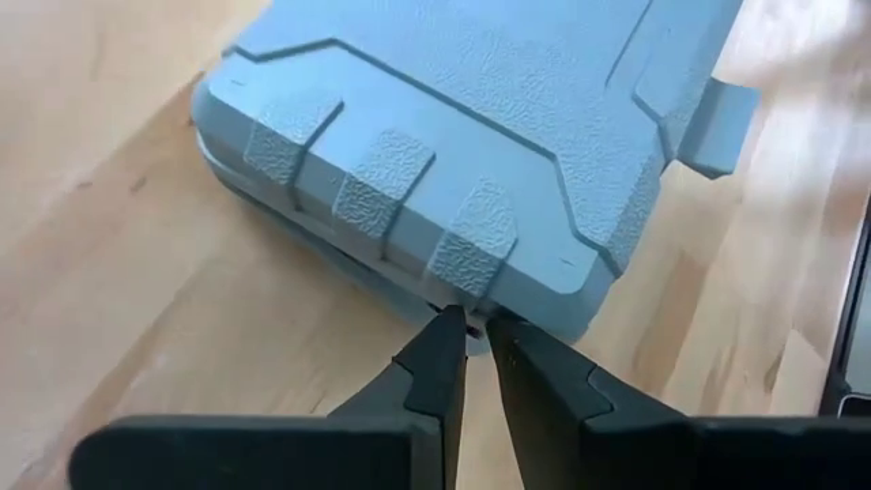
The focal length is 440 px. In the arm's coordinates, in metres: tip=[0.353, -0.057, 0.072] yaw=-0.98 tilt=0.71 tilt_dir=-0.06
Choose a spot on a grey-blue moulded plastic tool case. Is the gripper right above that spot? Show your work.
Grey-blue moulded plastic tool case: pixel (457, 131)
Going straight down, the gripper lands at: (376, 331)
Error right in the picture ~ -0.007 m (measured parallel to the ground, though from here the point appears right of the landing spot)
Error up in the picture ~ 0.050 m
Picture right, in the arm's axes = (cos(yaw), sin(yaw)) = (cos(-0.98), sin(-0.98)) = (0.557, -0.830)
Picture up, in the arm's axes = (-sin(yaw), cos(yaw)) = (0.830, 0.557)
Move = error right * picture right + error up * picture up = -0.007 * (0.557, -0.830) + 0.050 * (0.830, 0.557) = (0.038, 0.034) m
Goal = tip + move = (0.353, -0.057) + (0.038, 0.034) = (0.391, -0.023) m
Length of the move = sqrt(0.038**2 + 0.034**2) = 0.051 m
Lined up (within 0.02 m)? 0.051 >= 0.02, so no
